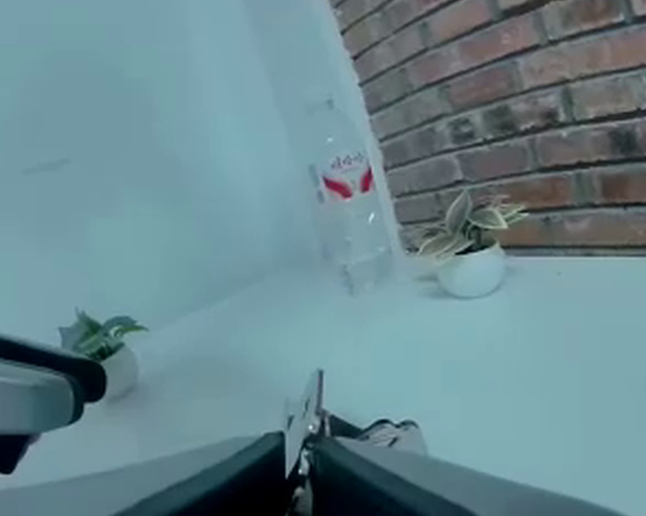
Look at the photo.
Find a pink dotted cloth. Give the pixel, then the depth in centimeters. No pink dotted cloth in view
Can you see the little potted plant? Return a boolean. True
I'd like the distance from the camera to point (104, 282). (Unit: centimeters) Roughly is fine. ~48 cm
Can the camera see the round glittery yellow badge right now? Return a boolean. False
